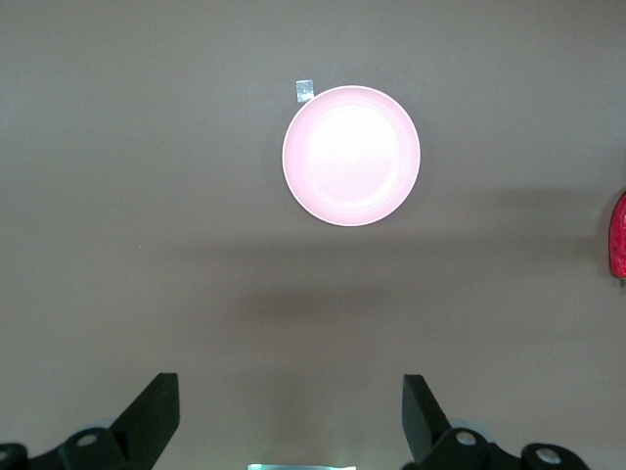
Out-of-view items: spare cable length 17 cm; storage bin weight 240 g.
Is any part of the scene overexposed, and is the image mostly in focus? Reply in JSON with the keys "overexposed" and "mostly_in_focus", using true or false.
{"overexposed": true, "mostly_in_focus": true}
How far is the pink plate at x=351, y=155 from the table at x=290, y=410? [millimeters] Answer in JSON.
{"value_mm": 442}
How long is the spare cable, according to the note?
17 cm
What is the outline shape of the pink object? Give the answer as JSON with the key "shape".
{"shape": "circle"}
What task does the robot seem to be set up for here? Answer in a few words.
Possibly picking and placing tabletop items
